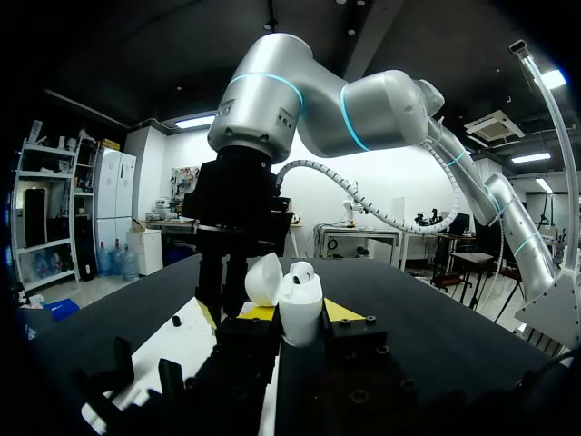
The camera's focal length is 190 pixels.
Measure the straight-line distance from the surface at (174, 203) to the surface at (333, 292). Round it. ~361 centimeters
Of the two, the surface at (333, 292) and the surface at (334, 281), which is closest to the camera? The surface at (333, 292)
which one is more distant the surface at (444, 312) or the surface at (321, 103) The surface at (444, 312)
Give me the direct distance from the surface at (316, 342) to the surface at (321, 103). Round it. ~29 centimeters
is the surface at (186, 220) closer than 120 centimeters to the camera No
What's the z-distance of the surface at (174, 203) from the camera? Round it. ~295 centimeters
